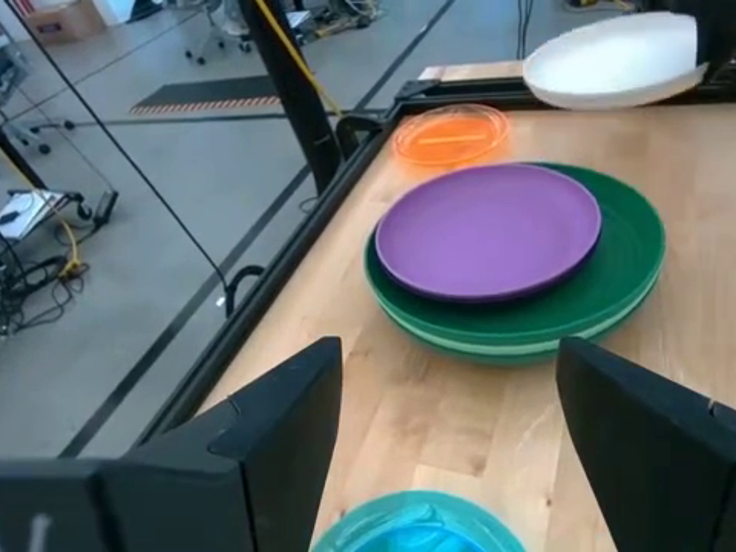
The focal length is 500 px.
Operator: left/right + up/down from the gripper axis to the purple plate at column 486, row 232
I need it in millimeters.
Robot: 63 mm right, 55 mm down.
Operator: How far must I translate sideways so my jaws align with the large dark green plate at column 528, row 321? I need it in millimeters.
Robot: 79 mm right.
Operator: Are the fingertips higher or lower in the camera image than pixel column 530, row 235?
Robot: Lower.
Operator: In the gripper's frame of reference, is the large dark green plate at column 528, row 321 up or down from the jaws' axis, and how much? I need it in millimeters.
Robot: 95 mm down.
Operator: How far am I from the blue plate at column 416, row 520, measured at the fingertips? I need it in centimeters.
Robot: 24.1 cm.
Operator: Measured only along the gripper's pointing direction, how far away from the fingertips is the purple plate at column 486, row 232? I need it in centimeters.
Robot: 33.7 cm.
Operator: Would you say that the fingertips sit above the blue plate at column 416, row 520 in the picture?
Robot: Yes.
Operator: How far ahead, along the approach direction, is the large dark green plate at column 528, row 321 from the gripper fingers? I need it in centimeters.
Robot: 23.3 cm.
